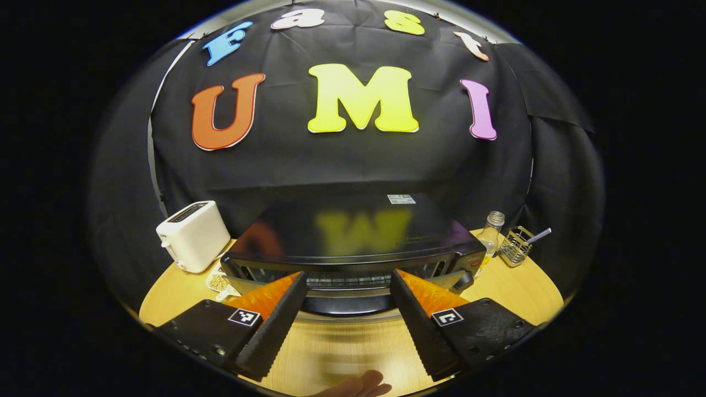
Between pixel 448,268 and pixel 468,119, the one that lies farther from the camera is pixel 468,119.
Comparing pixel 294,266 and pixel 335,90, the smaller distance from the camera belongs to pixel 294,266.
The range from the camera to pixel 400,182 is 52.6 cm.
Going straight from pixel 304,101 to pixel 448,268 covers 55.9 cm.
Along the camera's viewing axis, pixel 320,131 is 46.2 cm out.
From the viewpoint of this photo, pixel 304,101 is 43.0 cm away.
